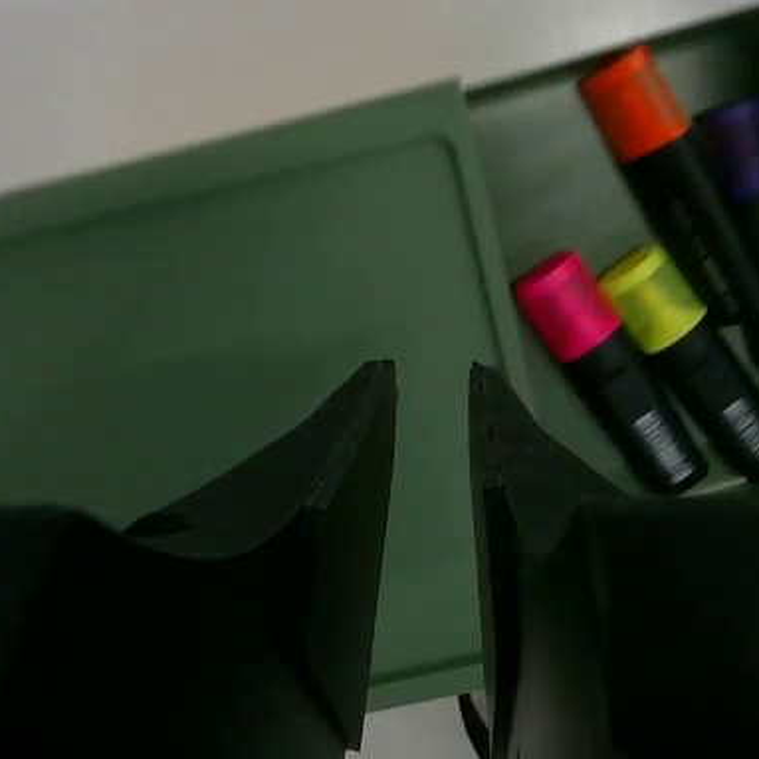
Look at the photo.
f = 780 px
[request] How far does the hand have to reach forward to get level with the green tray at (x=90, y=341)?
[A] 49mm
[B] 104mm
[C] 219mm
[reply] A
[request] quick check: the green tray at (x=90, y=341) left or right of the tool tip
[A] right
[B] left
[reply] B
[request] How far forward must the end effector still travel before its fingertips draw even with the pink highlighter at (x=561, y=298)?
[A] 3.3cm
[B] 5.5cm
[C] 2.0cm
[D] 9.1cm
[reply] D
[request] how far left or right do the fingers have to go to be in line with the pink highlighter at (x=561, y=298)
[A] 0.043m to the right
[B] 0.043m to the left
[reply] A
